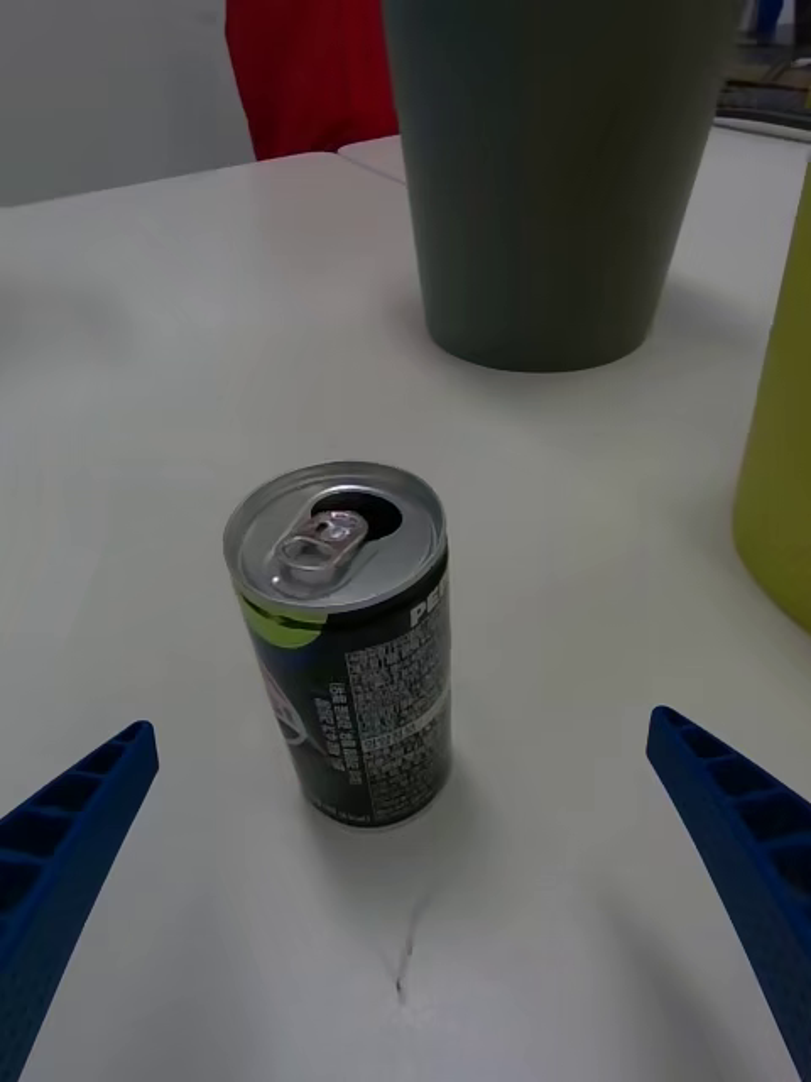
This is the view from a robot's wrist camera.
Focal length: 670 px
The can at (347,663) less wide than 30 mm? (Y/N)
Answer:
N.
